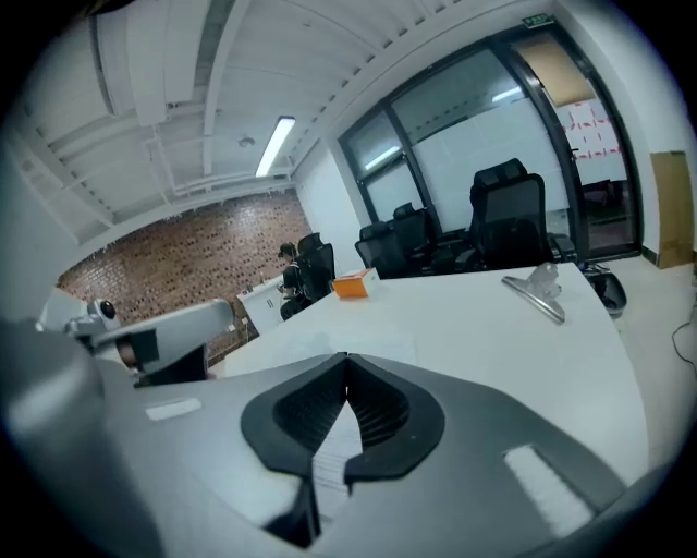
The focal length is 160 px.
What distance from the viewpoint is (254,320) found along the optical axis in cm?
224.4

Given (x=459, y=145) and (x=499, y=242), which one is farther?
(x=459, y=145)

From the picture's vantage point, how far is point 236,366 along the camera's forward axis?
0.355 m

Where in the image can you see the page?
[327, 463]

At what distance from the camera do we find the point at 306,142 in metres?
2.264

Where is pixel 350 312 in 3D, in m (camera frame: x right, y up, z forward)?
(0.003, -0.115, 0.457)

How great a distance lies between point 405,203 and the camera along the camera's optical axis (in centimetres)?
206.4

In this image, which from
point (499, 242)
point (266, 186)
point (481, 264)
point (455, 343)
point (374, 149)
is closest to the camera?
point (455, 343)

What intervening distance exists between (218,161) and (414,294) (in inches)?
118.50

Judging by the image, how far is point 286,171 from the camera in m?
2.685

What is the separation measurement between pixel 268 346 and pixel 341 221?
239.6cm

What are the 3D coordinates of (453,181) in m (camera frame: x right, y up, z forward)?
(1.205, 1.042, 1.567)

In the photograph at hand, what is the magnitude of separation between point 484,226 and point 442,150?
122.1cm

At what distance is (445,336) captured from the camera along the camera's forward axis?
0.230 meters

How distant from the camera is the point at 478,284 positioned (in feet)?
1.039

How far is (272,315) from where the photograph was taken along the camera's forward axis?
228.8 cm

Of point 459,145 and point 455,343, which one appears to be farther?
point 459,145

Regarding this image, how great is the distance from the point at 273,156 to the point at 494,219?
252.7 cm
